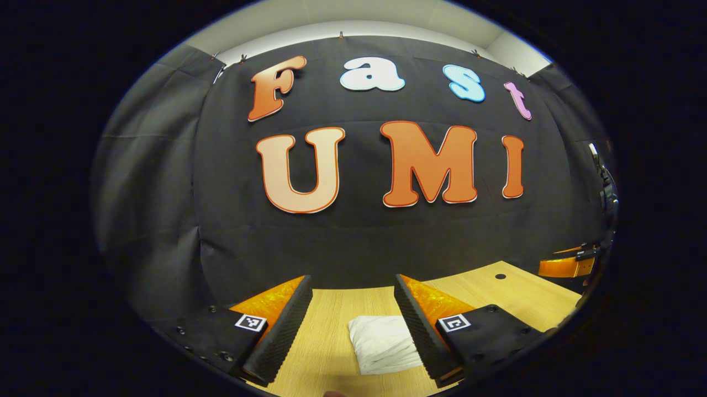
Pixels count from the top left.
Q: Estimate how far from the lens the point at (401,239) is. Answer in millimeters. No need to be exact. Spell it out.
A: Six hundred fourteen millimetres
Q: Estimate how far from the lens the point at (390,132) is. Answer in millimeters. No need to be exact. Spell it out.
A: Five hundred twenty-three millimetres
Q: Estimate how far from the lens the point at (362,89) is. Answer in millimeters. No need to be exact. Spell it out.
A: Five hundred four millimetres
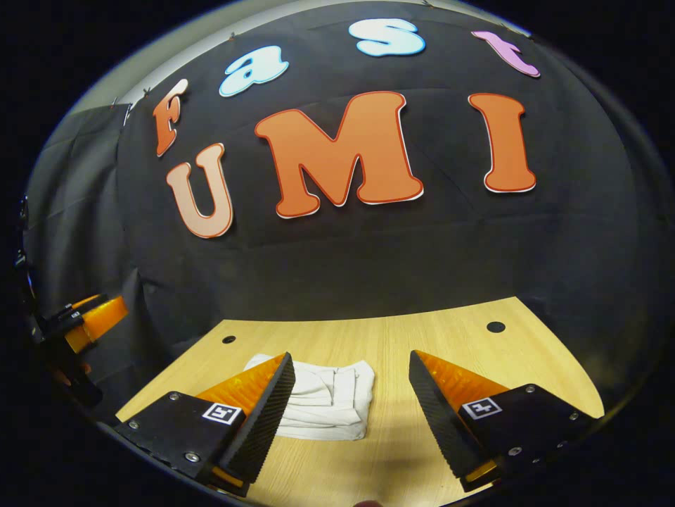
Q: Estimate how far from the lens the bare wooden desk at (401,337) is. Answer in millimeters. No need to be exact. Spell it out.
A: Five hundred thirty-one millimetres
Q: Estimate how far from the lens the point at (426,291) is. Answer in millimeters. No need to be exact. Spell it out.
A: Five hundred ninety millimetres
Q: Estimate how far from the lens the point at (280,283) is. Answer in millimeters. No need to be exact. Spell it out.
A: Six hundred fifty-three millimetres
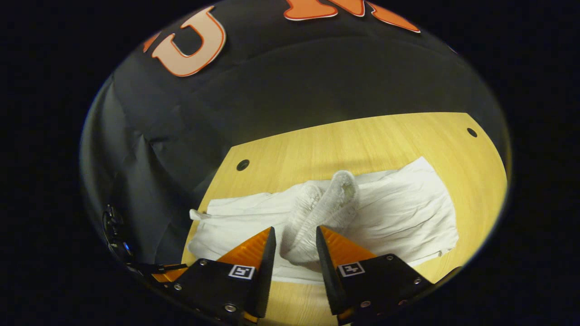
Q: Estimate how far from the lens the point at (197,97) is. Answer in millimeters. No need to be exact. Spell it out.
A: Three hundred forty-seven millimetres
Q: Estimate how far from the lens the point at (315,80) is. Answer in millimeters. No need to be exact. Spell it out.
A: Three hundred seventeen millimetres
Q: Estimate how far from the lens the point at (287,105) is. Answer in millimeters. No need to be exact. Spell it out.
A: Three hundred ninety-six millimetres
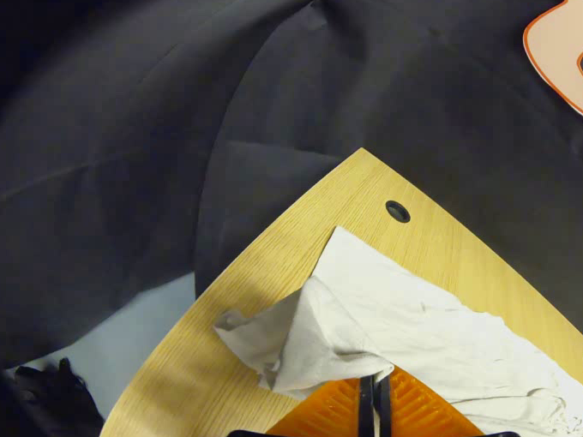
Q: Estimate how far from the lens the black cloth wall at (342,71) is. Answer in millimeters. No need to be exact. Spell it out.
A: Four hundred twenty-five millimetres
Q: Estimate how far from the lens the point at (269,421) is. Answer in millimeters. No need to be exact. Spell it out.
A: One hundred seventy-three millimetres
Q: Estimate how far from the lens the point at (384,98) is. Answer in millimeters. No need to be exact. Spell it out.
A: Four hundred sixty-seven millimetres
